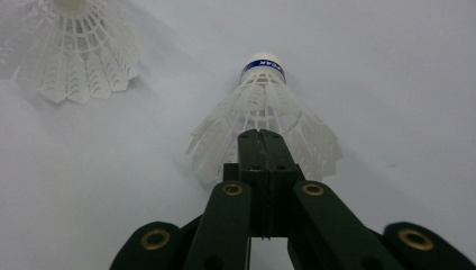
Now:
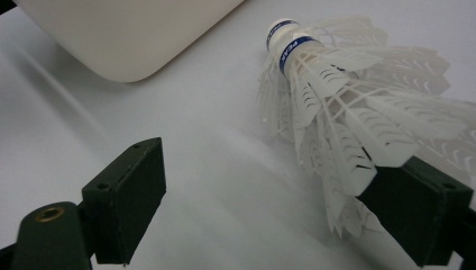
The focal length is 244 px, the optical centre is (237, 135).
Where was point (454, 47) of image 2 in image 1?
[215, 13]
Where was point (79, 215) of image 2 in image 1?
on the gripper
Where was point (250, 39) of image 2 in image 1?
out of view
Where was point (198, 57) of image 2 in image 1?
out of view
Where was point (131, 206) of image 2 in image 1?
on the gripper
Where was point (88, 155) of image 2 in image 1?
out of view
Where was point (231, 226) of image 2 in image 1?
out of view
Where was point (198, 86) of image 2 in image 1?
out of view
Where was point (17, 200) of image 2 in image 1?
out of view
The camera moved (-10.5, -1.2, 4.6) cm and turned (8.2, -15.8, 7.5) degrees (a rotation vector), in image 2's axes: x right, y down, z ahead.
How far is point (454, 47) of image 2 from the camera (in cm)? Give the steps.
Match in image 1: (215, 13)
Lens distortion: small
With the camera's turn undone = (215, 13) rotated by (-8.2, 15.8, -7.5) degrees = (269, 53)
Shift in x = 269 − 454 = -185 px
Pixels from centre = 269 − 237 = 32 px
Depth = (focal length × move right − pixels from centre × move ahead) / shift = (244 × (-10.5) − 32 × 4.6) / (-185) = (-2562 − 147.2) / (-185) = -2709.2 / (-185) = 14.6 cm
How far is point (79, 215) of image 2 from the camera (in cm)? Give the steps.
Match in image 1: it moves with the camera, so can't triangulate
Depth ≈ 6.2 cm
